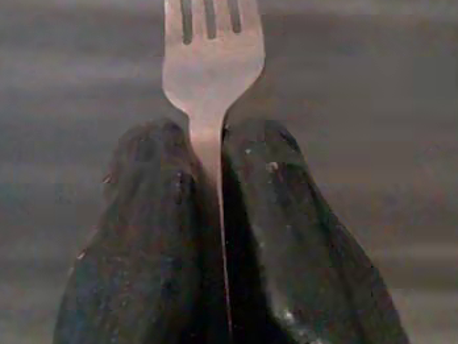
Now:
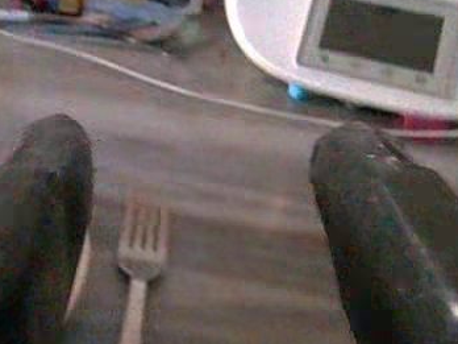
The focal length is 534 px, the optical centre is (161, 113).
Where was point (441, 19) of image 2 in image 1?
out of view
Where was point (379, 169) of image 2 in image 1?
on the gripper
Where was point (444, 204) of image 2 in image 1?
on the gripper
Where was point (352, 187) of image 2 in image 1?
on the gripper
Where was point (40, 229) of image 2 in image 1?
on the gripper
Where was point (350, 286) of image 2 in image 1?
on the gripper
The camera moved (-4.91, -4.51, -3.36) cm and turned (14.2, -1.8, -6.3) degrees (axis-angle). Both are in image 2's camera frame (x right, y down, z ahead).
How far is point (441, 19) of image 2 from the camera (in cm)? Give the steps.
Same point in image 1: out of view, so can't triangulate
Depth ≈ 40.5 cm
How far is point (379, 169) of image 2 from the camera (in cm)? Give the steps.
Same point in image 1: it moves with the camera, so can't triangulate
Depth ≈ 7.8 cm
